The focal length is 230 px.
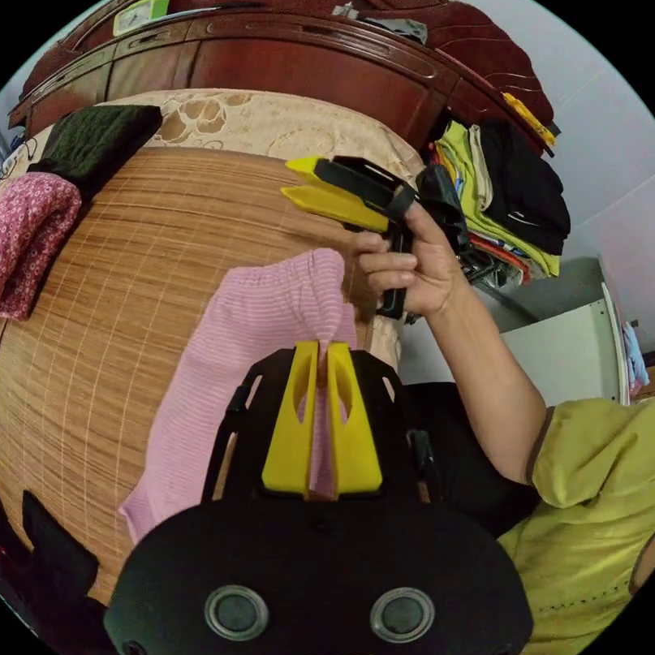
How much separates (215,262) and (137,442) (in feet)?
1.509

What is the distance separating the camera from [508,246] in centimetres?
74.1

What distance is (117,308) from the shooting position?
0.410 meters

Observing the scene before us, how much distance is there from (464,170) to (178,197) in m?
0.993

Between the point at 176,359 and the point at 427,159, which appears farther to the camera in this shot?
the point at 427,159

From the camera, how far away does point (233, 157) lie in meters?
0.637

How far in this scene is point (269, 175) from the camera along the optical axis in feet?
2.115

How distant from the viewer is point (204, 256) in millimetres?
513

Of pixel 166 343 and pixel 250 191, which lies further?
pixel 250 191

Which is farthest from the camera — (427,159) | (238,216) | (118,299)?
(427,159)

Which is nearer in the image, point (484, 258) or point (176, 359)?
point (176, 359)

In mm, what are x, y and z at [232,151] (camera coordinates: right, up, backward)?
(-331, 642, -643)

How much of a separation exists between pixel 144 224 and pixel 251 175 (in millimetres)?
362

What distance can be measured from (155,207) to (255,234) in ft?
1.125

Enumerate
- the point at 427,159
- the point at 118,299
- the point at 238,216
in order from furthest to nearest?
the point at 427,159, the point at 238,216, the point at 118,299

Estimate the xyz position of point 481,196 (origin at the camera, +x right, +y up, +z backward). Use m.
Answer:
(0.544, 0.472, -0.631)

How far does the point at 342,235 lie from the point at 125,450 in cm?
78.5

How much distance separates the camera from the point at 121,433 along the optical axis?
33.6cm

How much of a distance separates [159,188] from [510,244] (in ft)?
4.240

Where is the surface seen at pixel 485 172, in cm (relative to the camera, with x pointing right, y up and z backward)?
(56.4, 56.5, -59.6)

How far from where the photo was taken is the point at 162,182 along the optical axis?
54.3 centimetres

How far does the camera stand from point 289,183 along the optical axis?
65.5 centimetres

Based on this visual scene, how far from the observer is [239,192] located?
59.7cm
